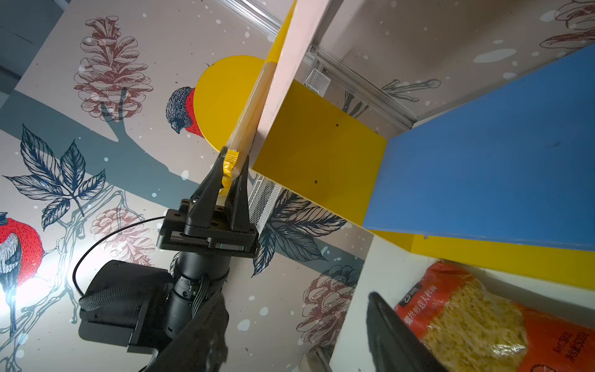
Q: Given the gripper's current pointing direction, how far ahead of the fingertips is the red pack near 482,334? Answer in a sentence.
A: Only counting the approach direction, the red pack near 482,334 is forward of the fingertip plane by 3.8 inches.
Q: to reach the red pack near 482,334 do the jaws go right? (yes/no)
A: yes
